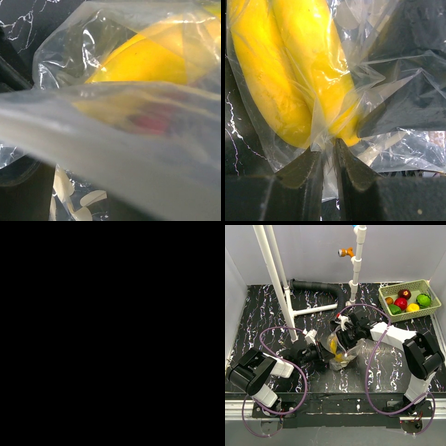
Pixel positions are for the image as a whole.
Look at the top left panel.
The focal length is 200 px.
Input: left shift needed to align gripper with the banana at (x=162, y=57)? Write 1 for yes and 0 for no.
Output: 0
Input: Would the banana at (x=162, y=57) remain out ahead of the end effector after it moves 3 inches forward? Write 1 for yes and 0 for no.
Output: 0
